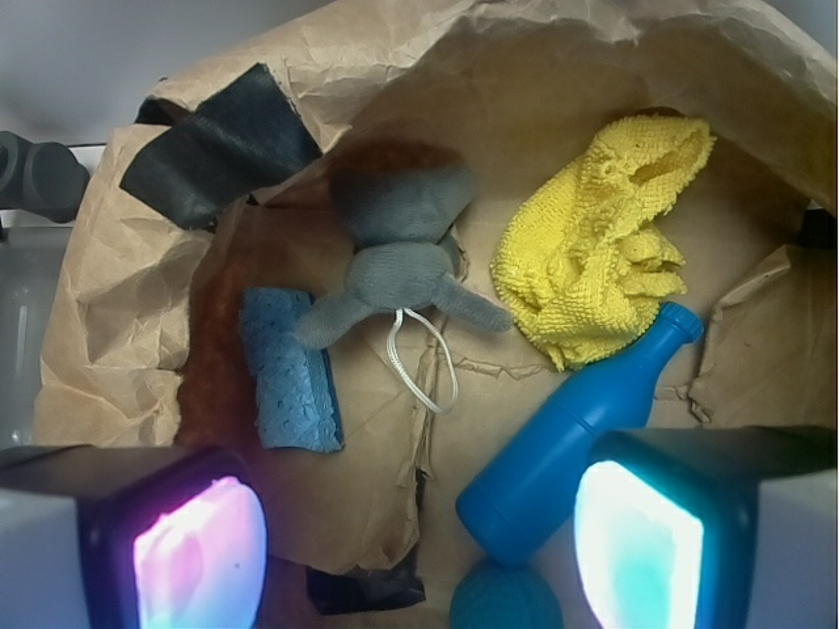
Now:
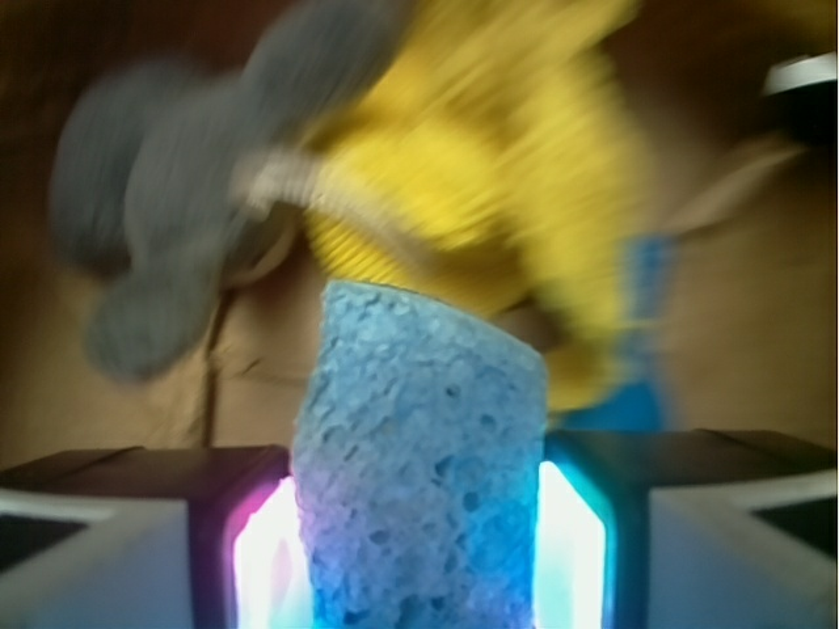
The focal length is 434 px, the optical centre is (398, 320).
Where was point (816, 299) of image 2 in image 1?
[823, 329]
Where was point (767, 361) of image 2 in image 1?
[783, 367]
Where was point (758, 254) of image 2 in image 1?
[786, 296]
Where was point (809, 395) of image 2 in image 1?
[810, 392]
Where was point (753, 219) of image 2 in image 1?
[785, 272]
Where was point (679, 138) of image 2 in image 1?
[741, 212]
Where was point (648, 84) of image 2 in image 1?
[723, 173]
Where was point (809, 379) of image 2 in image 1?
[811, 382]
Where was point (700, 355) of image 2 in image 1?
[737, 361]
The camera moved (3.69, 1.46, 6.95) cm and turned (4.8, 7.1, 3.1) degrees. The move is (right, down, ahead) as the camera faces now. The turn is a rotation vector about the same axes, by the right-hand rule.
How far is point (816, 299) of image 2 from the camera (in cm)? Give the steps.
Match in image 1: (823, 329)
Lens distortion: too large to triangulate
Depth by eye ≈ 10.8 cm
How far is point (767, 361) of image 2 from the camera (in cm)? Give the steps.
Match in image 1: (783, 367)
Lens distortion: too large to triangulate
Depth by eye ≈ 10.7 cm
